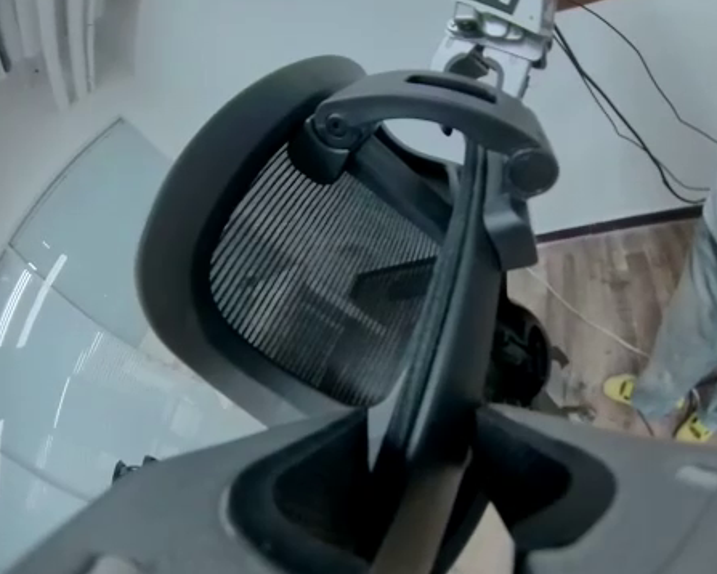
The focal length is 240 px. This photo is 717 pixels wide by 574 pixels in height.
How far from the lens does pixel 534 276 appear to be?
38.97 inches

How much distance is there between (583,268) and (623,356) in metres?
0.448

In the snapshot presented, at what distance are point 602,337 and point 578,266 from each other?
37.0 centimetres

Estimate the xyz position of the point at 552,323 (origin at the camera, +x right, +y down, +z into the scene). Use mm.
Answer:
(817, 156, 818)

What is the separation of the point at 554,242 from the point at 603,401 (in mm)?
813

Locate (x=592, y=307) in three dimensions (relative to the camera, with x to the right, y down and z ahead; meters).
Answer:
(0.945, 0.081, 0.706)

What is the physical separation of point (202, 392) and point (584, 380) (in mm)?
1999

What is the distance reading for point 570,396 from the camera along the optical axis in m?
0.627

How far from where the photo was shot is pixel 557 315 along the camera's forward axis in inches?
32.17

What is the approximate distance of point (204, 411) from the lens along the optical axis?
1.378 meters

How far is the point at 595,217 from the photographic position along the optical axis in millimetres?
803

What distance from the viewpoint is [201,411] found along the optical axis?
1366 millimetres

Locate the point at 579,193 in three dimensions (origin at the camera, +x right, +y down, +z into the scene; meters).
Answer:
(0.975, -0.444, 0.773)

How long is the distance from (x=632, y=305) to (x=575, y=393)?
0.435 metres

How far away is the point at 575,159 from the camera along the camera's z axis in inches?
27.10

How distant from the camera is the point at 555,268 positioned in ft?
3.013

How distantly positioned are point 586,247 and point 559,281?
23.3cm

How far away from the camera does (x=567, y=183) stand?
77.5 centimetres
